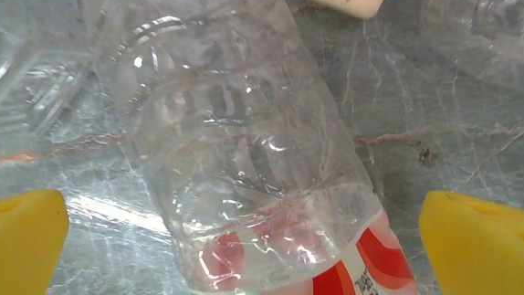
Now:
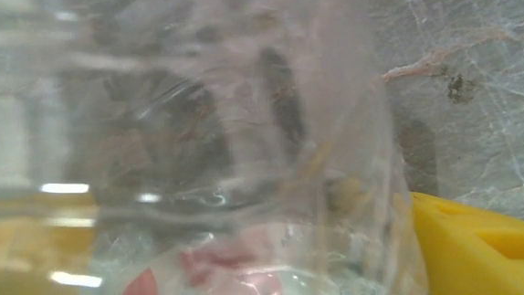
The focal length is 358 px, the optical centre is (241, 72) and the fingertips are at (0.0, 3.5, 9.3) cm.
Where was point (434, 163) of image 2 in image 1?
[403, 201]
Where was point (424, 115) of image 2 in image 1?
[400, 168]
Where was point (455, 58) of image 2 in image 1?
[427, 137]
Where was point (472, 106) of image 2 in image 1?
[433, 170]
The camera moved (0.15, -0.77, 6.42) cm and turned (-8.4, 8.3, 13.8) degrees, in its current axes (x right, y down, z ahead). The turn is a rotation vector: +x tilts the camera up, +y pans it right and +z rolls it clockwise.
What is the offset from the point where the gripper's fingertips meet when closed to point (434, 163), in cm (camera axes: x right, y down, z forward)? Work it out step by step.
Match in image 1: (403, 201)
Lens distortion: small
Corrected for the turn = (403, 201) rotated by (8.4, -8.3, -13.8) degrees = (358, 107)
Disparity in x = 358 − 434 = -76 px
Pixels from centre = 358 − 241 = 117 px
Depth = (focal length × move right − pixels from centre × move ahead) / disparity = (358 × 0.15 − 117 × 6.42) / (-76) = (53.7 − 751.14) / (-76) = -697.44 / (-76) = 9.2 cm
Right of the camera = (x − centre x) × depth / focal length = (434 − 241) × 9.2 / 358 = 5.0 cm
Down from the camera = (y − centre y) × depth / focal length = (163 − 72) × 9.2 / 358 = 2.3 cm
From the fingertips = (right, down, depth) − fingertips = (5.0, 2.3, 9.2) − (0.0, 3.5, 9.3) = (5.0, -1.2, -0.1) cm
Would the fingertips close on that exact spot? maybe
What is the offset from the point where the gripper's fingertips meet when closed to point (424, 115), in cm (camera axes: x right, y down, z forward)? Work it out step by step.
Match in image 1: (400, 168)
Lens distortion: small
Corrected for the turn = (400, 168) rotated by (8.4, -8.3, -13.8) degrees = (350, 79)
Disparity in x = 350 − 424 = -74 px
Pixels from centre = 350 − 241 = 109 px
Depth = (focal length × move right − pixels from centre × move ahead) / disparity = (358 × 0.15 − 109 × 6.42) / (-74) = (53.7 − 699.78) / (-74) = -646.08 / (-74) = 8.7 cm
Right of the camera = (x − centre x) × depth / focal length = (424 − 241) × 8.7 / 358 = 4.4 cm
Down from the camera = (y − centre y) × depth / focal length = (115 − 72) × 8.7 / 358 = 1.0 cm
From the fingertips = (right, down, depth) − fingertips = (4.4, 1.0, 8.7) − (0.0, 3.5, 9.3) = (4.4, -2.5, -0.6) cm
Would the fingertips close on that exact spot? no
